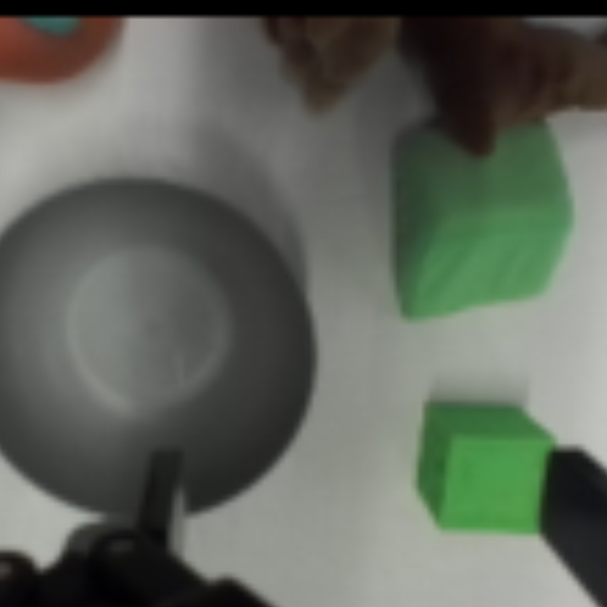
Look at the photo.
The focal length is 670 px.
Q1. Answer this for the image: the grey bowl seen at <136, 342> closer to the camera than the spot at <208, 208>? Yes or no?
A1. no

Q2. Pick the nearer of the deer seen at <487, 69> and the spot at <453, 353>.
A2. The nearer one is the deer seen at <487, 69>.

Q3. Tell me which of the larger green block seen at <481, 219> and the spot at <208, 565> sits nearer to the lens.
A3. The nearer one is the larger green block seen at <481, 219>.

Q4. Depth to the smaller green block seen at <481, 464>, please. Use m. A rough figure will do.
A4. The depth is 0.36 meters.

Q5. Estimate depth: the spot at <387, 409>. Use m. A rough figure will do.
A5. About 0.40 meters from the camera.

